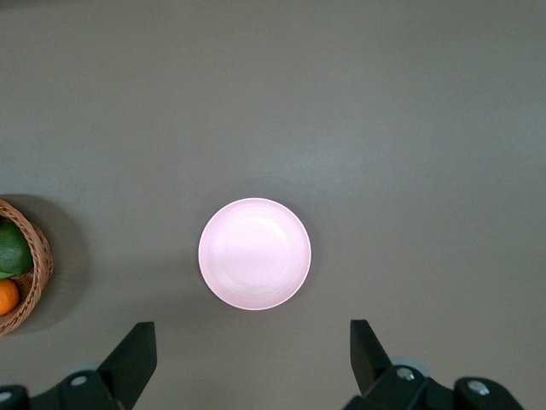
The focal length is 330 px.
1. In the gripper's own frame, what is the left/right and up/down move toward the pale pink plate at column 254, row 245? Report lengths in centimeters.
left: 2.2 and down: 6.0
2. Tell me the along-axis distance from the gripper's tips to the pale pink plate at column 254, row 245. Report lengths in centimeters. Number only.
42.6
